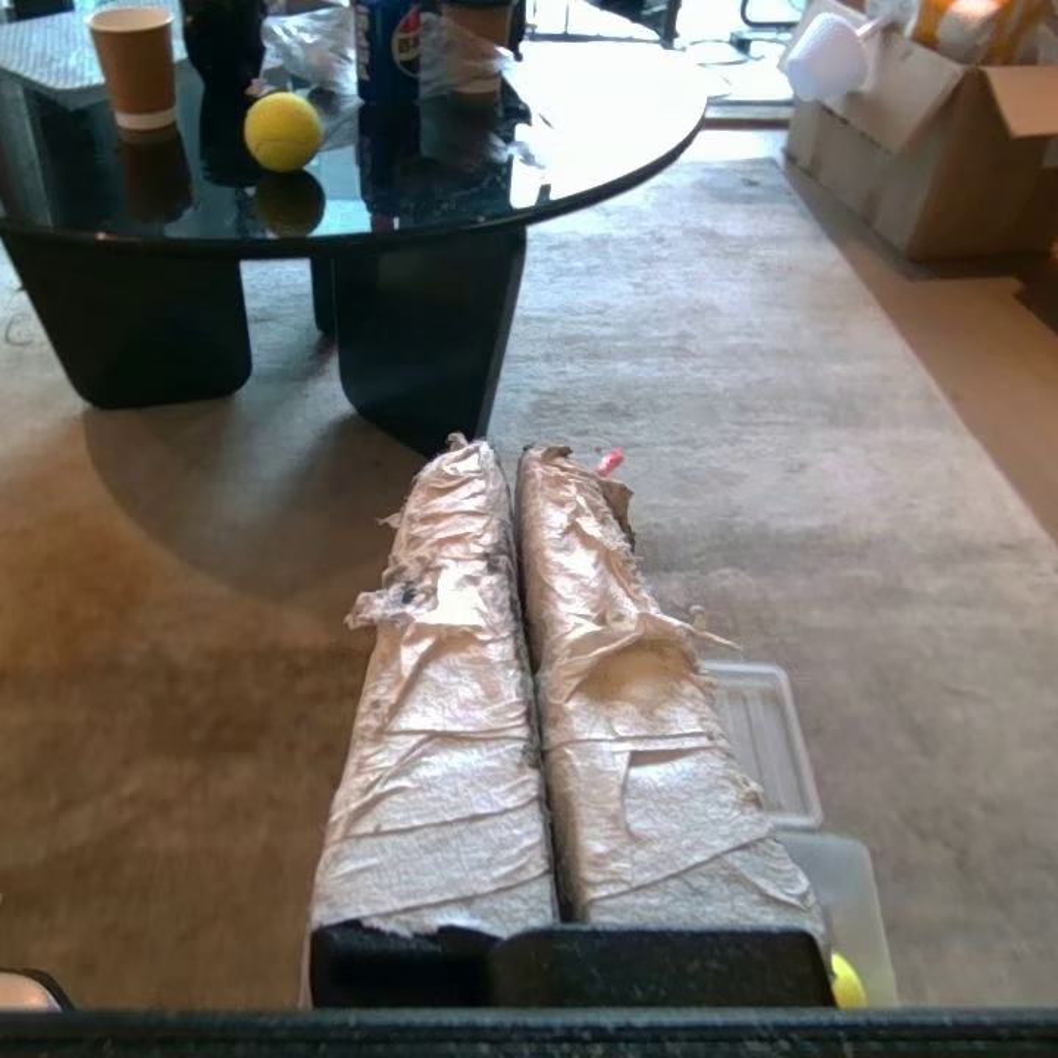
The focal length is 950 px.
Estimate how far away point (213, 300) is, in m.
1.236
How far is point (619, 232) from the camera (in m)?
1.759
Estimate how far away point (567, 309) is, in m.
1.544
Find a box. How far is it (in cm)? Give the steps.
Pixel: (955, 152)
Opposite edges: (959, 257), (982, 66)
Apparent size = √((982 − 959)² + (257 − 66)²) = 192 px
Actual size ≈ 32.7 cm
Distance = focal length × actual size ÷ apparent size = 950 × 32.7 ÷ 192 = 161.8 cm
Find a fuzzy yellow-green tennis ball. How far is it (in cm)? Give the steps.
Pixel: (282, 130)
Opposite edges: (282, 93), (282, 172)
Apparent size = 172 − 93 = 79 px
Actual size ≈ 6.5 cm
Distance = focal length × actual size ÷ apparent size = 950 × 6.5 ÷ 79 = 78.2 cm
